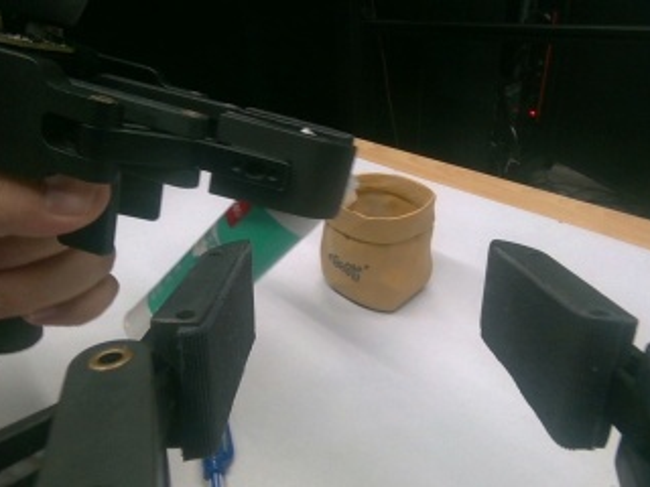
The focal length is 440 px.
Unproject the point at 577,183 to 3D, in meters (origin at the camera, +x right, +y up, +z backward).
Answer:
(1.078, 0.256, -1.886)

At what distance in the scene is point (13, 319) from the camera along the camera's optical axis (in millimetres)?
159

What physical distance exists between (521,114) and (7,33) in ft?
6.883

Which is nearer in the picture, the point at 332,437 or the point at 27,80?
the point at 27,80

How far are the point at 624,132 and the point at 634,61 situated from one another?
0.245 meters

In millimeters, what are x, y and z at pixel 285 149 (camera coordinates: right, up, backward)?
(-11, 26, -121)

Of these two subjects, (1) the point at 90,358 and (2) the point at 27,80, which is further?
(2) the point at 27,80

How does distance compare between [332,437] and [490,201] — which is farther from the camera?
[490,201]

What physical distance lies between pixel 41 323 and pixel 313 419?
14.5cm

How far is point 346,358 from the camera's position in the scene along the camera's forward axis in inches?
11.15

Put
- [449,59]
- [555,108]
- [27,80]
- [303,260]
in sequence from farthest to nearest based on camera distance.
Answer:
[555,108]
[449,59]
[303,260]
[27,80]

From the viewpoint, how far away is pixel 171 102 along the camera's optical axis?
0.504 feet

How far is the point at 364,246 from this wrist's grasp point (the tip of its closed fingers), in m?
0.182

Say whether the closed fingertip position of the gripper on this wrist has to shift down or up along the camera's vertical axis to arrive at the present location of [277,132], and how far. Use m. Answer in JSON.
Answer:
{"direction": "up", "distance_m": 0.037}

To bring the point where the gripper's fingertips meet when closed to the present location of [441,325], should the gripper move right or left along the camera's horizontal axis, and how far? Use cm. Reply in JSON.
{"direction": "right", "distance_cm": 7.2}

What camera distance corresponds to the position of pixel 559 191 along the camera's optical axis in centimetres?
192.6

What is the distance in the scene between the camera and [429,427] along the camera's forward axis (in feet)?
0.777

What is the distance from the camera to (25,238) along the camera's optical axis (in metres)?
0.139

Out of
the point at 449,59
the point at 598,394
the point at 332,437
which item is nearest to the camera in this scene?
the point at 598,394

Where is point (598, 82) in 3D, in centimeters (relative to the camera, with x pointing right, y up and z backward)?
(104.2, 61.7, -168.3)

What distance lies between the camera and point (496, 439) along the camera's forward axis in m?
0.228

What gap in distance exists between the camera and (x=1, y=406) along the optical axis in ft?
0.863

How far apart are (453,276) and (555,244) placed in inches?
4.17

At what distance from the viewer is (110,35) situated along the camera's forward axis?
3.408 feet

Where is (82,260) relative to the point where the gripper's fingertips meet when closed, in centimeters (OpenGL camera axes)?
(-9.5, 0.0, -4.5)

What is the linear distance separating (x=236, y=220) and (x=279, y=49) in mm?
1337

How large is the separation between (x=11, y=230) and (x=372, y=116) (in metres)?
1.521
